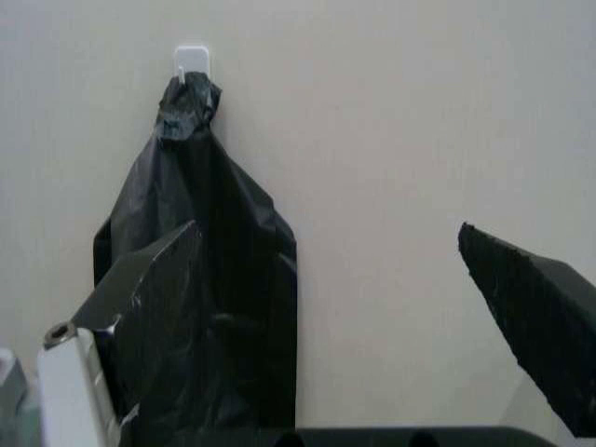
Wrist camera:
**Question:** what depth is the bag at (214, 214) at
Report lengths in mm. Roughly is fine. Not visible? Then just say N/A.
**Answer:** I'd estimate 417 millimeters.

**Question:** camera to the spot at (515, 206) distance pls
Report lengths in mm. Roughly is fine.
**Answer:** Somewhere near 397 millimeters.

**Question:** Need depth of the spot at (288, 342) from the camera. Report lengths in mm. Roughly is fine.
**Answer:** I'd say 431 millimeters.

